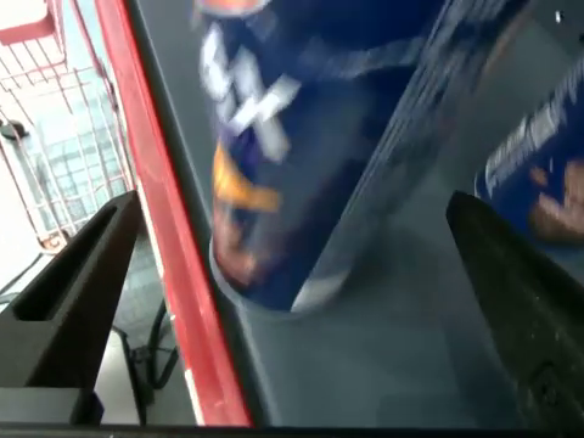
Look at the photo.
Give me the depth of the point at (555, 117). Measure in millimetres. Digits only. 178
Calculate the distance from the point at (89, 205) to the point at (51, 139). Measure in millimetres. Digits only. 298
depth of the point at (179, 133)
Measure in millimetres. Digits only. 234
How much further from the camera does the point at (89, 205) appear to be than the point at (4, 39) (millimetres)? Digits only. 558
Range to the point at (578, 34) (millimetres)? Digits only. 330
